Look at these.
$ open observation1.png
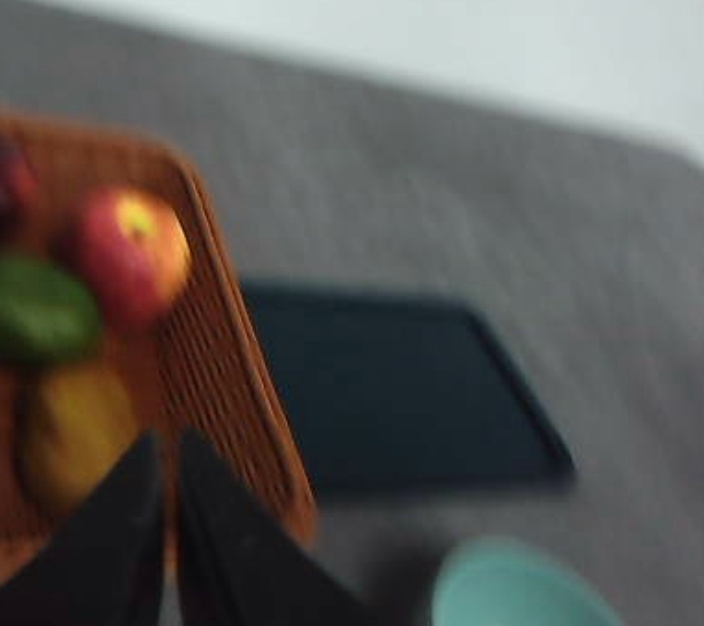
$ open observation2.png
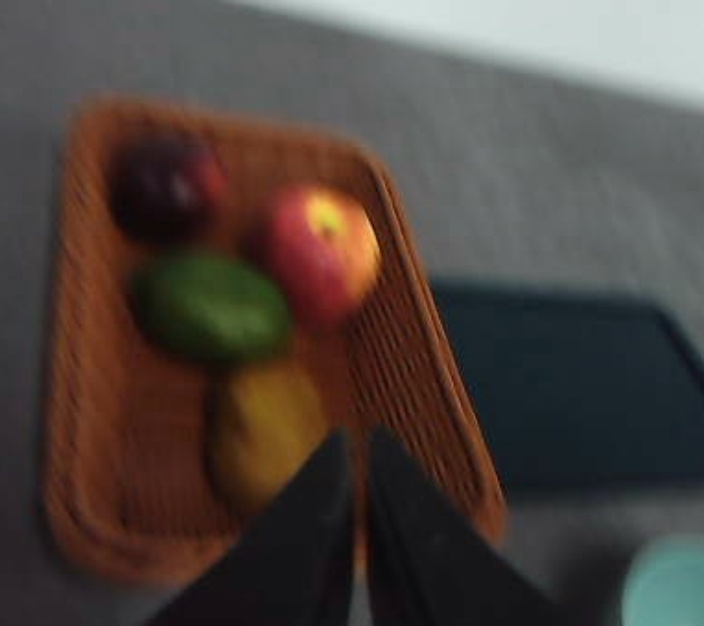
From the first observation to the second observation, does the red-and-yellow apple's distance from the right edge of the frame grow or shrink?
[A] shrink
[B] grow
[A]
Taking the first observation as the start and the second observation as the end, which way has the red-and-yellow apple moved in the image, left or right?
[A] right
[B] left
[A]
